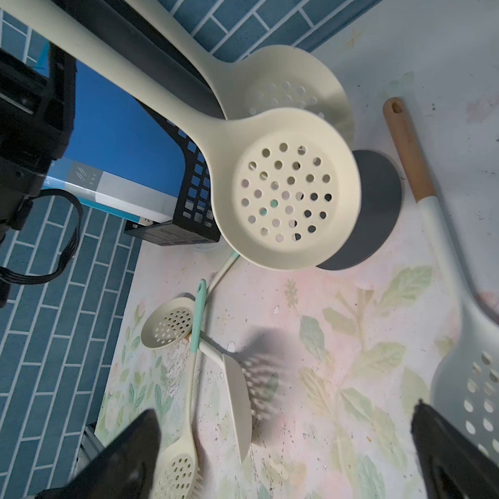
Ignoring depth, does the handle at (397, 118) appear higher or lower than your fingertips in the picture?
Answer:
Higher.
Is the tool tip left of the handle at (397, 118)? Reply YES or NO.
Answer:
YES.
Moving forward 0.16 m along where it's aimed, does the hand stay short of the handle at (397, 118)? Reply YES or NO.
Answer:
YES.
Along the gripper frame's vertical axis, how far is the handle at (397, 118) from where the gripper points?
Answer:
Up 0.079 m.
